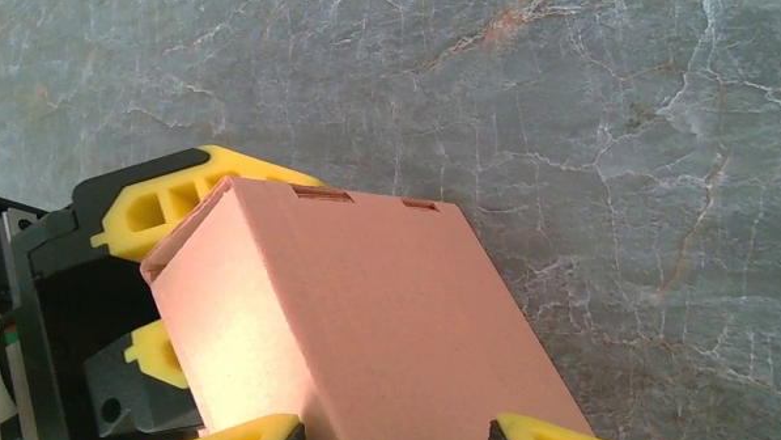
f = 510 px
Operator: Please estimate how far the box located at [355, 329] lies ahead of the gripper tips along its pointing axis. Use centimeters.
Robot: 2.1
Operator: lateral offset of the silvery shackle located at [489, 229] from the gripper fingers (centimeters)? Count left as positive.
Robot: No silvery shackle in view.
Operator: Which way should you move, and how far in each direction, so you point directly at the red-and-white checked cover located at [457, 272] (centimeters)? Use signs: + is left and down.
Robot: Not in frame.
